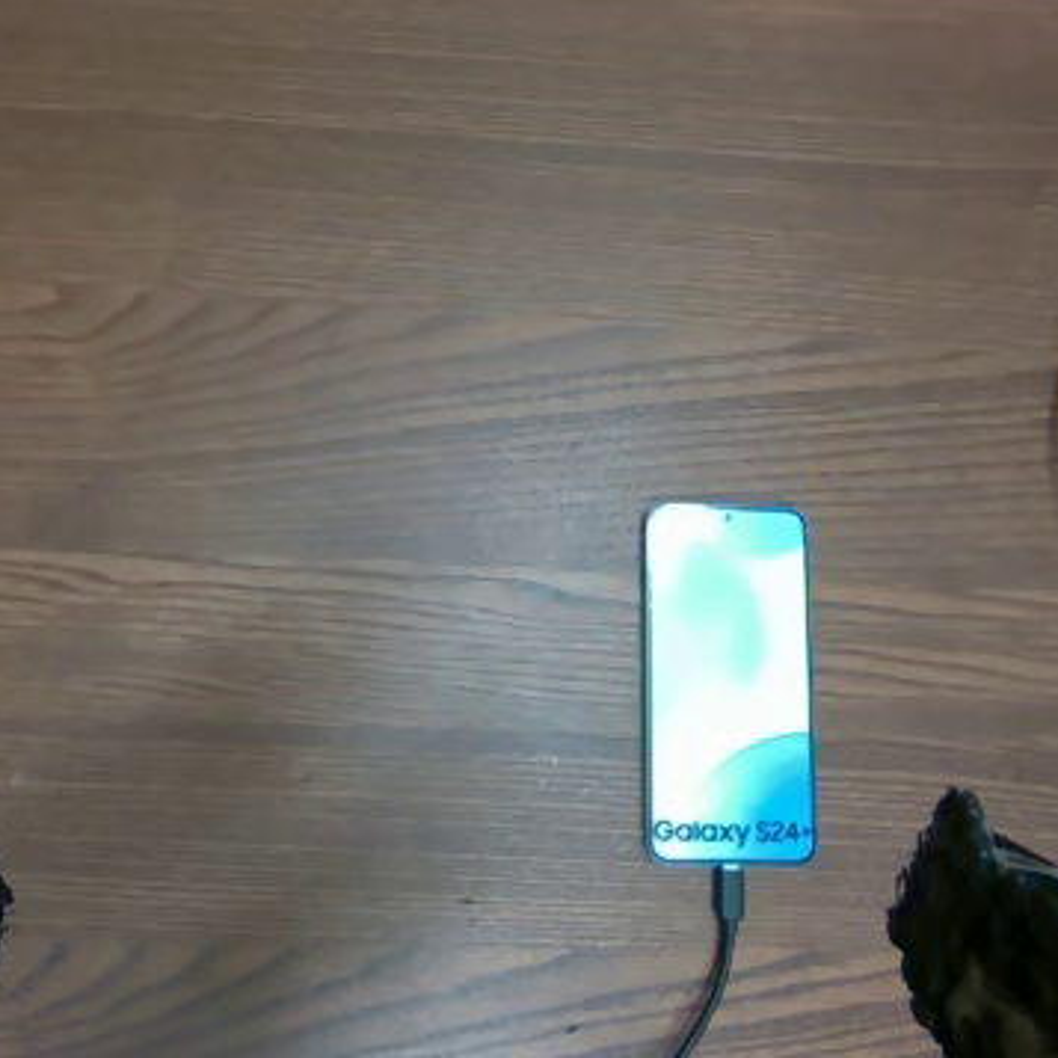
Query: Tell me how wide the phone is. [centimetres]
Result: 7.6 cm
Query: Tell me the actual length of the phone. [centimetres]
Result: 15.8 cm
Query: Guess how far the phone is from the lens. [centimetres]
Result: 44.1 cm
